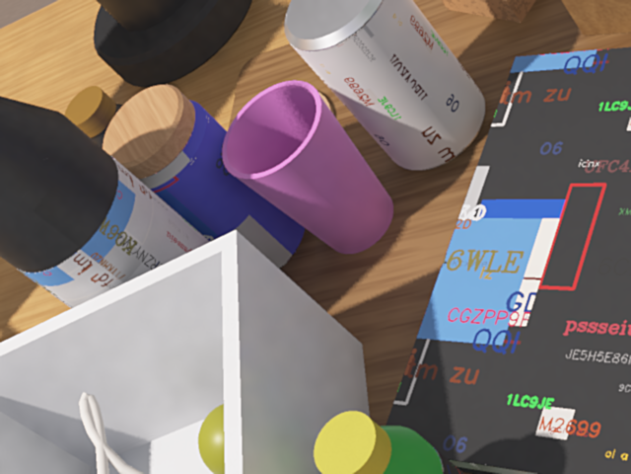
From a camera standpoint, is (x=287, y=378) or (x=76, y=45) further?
(x=76, y=45)

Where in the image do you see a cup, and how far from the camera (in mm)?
(314,173), 666 mm

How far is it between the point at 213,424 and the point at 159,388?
5.4 centimetres

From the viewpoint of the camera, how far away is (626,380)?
564 millimetres

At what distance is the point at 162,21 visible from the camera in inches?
36.37

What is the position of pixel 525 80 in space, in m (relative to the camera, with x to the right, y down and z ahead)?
(0.119, -0.088, 0.703)

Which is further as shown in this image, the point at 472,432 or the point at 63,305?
the point at 63,305

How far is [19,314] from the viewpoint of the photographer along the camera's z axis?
34.94 inches

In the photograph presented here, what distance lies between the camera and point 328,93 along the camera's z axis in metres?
0.822

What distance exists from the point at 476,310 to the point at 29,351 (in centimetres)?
23.6

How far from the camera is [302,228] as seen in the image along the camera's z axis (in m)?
0.752

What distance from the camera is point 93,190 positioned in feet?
2.013

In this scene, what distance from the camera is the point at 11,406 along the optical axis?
69.7 cm

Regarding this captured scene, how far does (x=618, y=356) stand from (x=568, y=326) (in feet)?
0.108

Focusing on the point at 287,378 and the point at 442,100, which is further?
the point at 442,100

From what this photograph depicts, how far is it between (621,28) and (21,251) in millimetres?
352

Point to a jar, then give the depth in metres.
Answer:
(195, 171), 0.686 metres

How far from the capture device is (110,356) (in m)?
0.666

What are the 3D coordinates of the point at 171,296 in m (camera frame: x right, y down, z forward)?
(-0.073, 0.030, 0.630)
